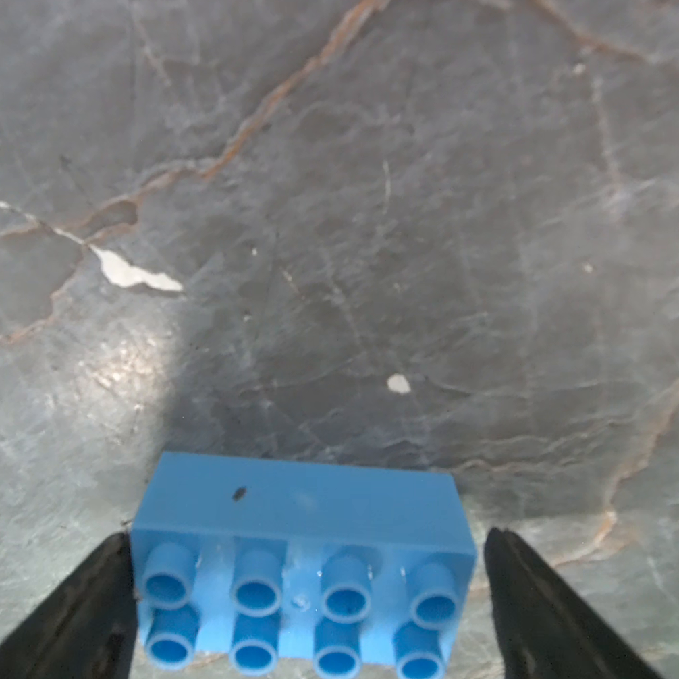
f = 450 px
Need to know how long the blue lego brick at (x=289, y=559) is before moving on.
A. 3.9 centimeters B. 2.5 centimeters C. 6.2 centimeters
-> C
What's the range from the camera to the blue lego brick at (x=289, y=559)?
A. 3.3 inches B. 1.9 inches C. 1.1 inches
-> A
